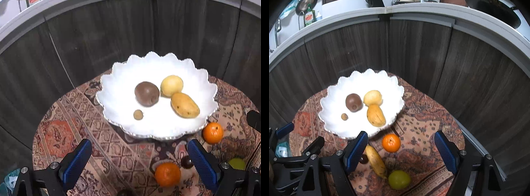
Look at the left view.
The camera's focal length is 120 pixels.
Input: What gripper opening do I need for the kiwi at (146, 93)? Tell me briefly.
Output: Approximately 0.058 meters.
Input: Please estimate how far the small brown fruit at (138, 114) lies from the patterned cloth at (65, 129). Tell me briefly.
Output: Roughly 0.202 meters.
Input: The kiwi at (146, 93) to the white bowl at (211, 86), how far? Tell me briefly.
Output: Looks like 0.163 meters.
